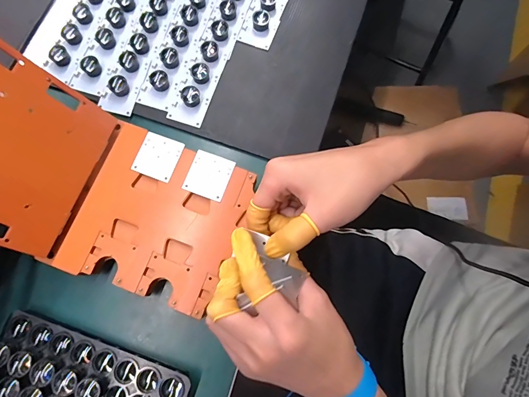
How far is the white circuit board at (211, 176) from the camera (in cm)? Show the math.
Edge pixels: (217, 155), (200, 196)
Actual span ≈ 4.7 cm
Span in pixels = √((217 − 200)² + (196 − 155)²) = 44 px
Focal length ≈ 340 px
Distance from the camera = focal length × actual span ÷ span in pixels = 340 × 4.7 ÷ 44 = 36.3 cm
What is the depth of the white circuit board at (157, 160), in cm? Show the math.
Edge pixels: (165, 136), (148, 176)
Actual span ≈ 4.7 cm
Span in pixels = √((165 − 148)² + (176 − 136)²) = 43 px
Distance from the camera = focal length × actual span ÷ span in pixels = 340 × 4.7 ÷ 43 = 37.2 cm
